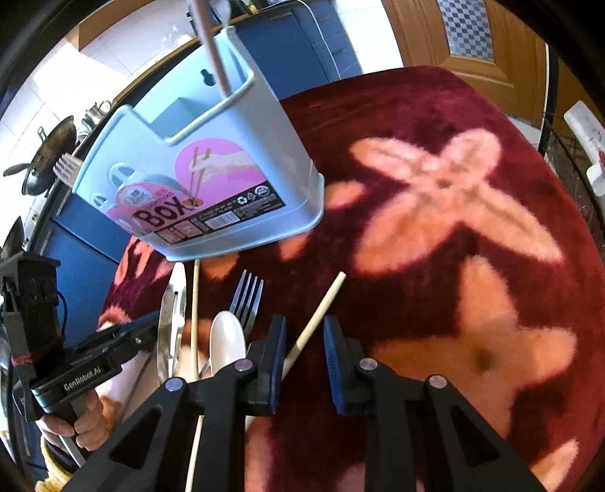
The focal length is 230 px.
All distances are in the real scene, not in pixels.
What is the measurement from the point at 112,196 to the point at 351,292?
7.31 inches

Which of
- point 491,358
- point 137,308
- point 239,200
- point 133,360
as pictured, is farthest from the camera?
point 137,308

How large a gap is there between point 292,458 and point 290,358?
5.8 centimetres

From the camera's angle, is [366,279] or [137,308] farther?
[137,308]

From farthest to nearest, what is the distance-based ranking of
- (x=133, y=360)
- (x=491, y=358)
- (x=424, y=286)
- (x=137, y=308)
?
1. (x=137, y=308)
2. (x=133, y=360)
3. (x=424, y=286)
4. (x=491, y=358)

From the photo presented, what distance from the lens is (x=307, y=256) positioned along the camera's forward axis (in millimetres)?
151

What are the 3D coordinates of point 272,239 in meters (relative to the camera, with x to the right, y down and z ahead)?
(-0.023, -0.018, 0.173)

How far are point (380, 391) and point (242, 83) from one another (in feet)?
0.58

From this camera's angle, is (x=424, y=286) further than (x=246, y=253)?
No

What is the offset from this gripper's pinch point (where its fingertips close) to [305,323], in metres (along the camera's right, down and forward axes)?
(0.000, -0.003, -0.004)

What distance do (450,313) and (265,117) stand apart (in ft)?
0.45

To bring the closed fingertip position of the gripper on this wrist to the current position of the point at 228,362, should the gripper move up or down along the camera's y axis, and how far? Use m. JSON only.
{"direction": "down", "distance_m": 0.021}

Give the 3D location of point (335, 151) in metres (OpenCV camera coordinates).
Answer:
(0.030, -0.102, 0.193)

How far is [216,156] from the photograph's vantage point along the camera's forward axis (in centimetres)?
10.9

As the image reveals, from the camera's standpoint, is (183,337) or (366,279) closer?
(366,279)

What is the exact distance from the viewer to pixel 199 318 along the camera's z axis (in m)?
0.16

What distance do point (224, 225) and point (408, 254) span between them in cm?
12.5

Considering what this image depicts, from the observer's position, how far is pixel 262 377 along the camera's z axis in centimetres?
7.6

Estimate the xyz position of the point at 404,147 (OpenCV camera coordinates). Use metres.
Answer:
(0.084, -0.096, 0.163)

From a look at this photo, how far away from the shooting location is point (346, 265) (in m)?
0.14

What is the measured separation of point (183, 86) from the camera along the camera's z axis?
0.366 ft

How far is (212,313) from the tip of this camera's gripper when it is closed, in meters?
0.07

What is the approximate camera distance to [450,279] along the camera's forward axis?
0.335ft

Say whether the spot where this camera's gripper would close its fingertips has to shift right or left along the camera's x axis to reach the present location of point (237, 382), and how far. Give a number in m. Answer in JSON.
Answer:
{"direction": "left", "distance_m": 0.024}

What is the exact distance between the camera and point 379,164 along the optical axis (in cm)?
16.4

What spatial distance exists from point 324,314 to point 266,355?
4.6 centimetres

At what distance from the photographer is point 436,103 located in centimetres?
17.3
